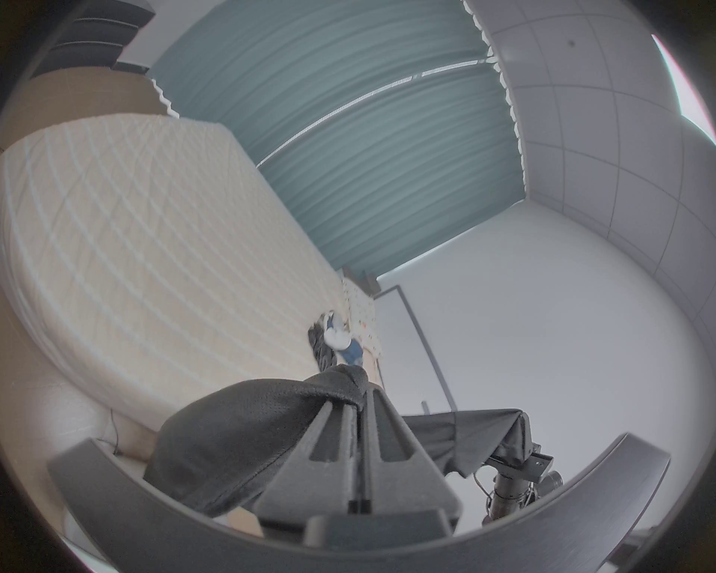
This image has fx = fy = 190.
[INFO] estimated 3D distance, point (246, 332) to point (259, 303): 0.5 feet
[INFO] point (250, 374) to point (358, 143) dist: 5.8 feet
[INFO] distance point (327, 171) to point (362, 277): 4.0 feet
[INFO] point (358, 143) depth value: 4.7 feet
[INFO] point (246, 332) vs point (362, 277) farther: Point (362, 277)
[INFO] larger camera distance point (259, 303) or point (250, 374): Point (259, 303)
